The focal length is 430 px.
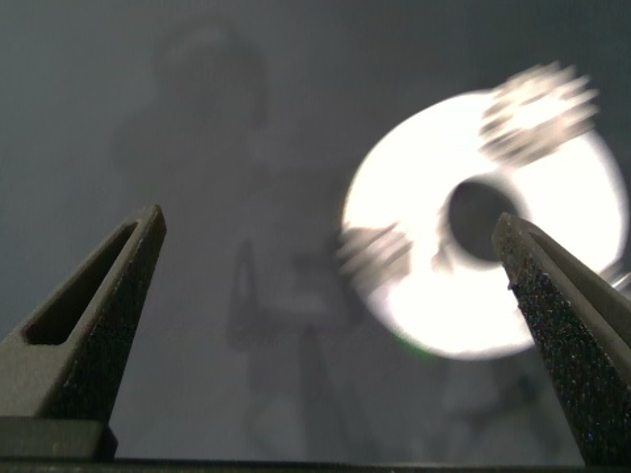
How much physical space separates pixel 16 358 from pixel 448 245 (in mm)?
207

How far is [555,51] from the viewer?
9.47 inches

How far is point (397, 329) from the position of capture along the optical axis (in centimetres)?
23.9

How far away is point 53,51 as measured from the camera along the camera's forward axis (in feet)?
0.812

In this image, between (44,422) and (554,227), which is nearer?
(44,422)

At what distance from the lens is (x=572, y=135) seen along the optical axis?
8.96 inches

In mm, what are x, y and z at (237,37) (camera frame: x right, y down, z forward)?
(-46, -116, 244)

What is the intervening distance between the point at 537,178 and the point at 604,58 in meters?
0.080

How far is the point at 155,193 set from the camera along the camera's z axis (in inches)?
9.60

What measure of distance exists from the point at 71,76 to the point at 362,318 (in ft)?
0.732

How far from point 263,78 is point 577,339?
0.208 meters

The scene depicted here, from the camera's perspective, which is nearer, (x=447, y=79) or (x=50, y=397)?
(x=50, y=397)

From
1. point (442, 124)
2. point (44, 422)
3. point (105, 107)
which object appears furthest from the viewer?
point (105, 107)

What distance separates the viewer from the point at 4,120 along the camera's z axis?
0.247 metres

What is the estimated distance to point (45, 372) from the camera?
0.223 feet

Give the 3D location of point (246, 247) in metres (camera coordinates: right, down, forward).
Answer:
(-0.040, 0.006, 0.242)

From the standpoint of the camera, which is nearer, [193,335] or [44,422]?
[44,422]

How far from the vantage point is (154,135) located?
0.802 ft

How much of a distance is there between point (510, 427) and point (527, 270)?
0.169 meters

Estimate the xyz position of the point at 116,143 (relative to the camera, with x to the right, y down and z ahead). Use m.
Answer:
(-0.118, -0.055, 0.245)

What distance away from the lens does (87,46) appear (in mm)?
247

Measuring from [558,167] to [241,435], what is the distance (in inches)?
8.90

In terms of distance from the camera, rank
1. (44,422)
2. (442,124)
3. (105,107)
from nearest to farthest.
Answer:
(44,422) → (442,124) → (105,107)
